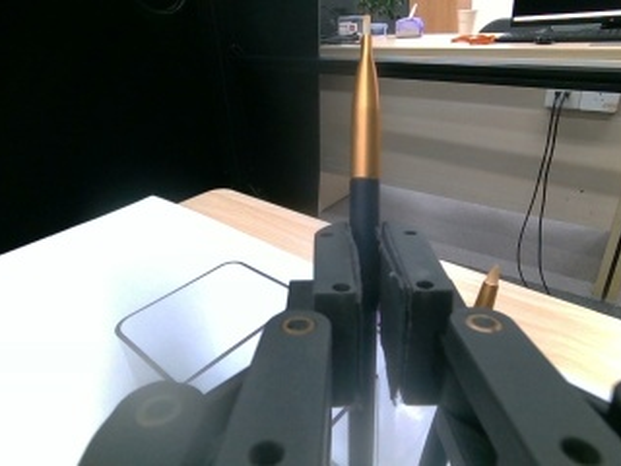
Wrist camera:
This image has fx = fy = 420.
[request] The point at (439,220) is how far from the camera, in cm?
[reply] 165.4 cm
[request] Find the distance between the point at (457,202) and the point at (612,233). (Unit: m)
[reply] 0.520 m
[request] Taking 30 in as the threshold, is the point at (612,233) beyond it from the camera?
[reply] yes
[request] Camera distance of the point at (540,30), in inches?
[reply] 53.5 in
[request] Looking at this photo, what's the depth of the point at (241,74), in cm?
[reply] 126.6 cm
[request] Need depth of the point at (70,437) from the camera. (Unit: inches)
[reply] 9.5 in
